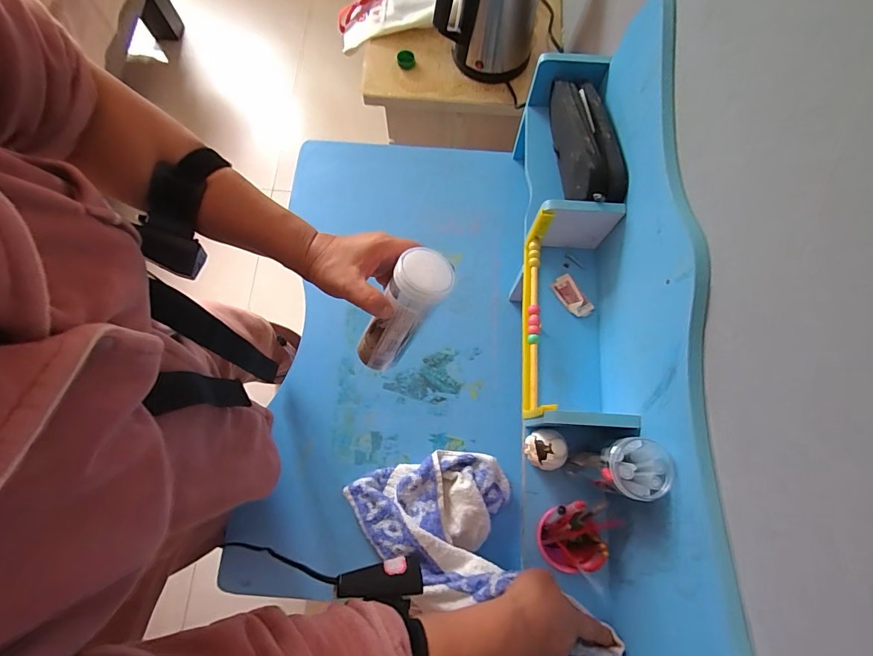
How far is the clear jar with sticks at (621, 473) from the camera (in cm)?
41.3
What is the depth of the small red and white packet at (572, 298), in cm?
55.1
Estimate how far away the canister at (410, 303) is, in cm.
42.4
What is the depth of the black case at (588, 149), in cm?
54.4
